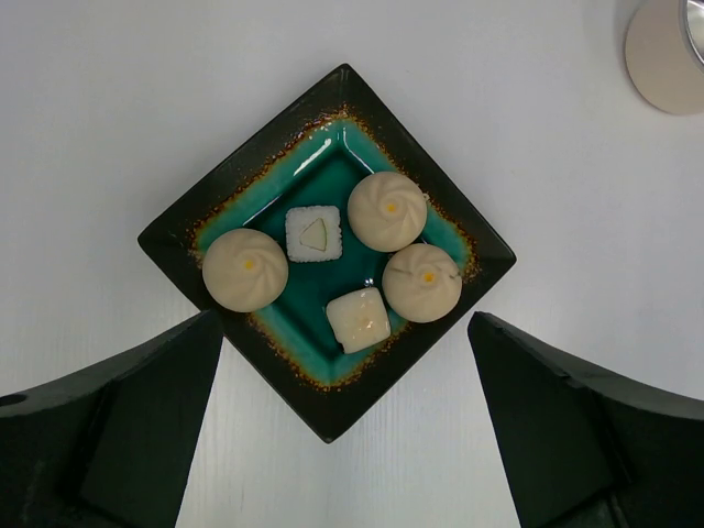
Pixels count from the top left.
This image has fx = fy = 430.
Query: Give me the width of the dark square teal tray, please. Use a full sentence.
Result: For the dark square teal tray, the width is 0.203 metres.
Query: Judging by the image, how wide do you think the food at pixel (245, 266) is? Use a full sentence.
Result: To grasp the food at pixel (245, 266), the gripper must open about 0.057 metres.
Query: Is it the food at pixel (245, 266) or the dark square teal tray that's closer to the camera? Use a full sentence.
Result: Of the food at pixel (245, 266) and the dark square teal tray, the shallower in depth is the food.
